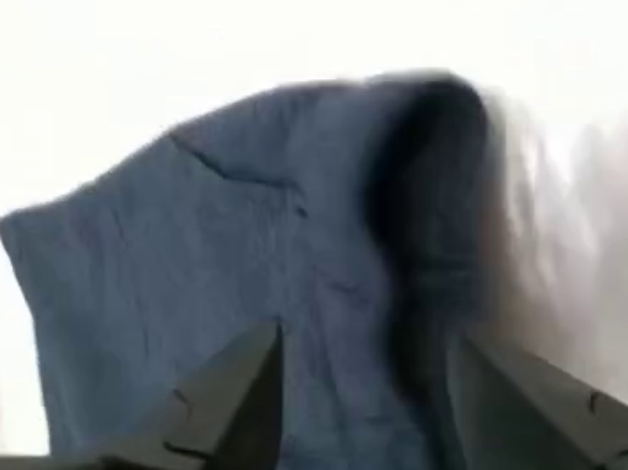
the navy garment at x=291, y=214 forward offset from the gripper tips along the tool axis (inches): 3.2
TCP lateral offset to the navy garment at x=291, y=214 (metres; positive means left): 0.017
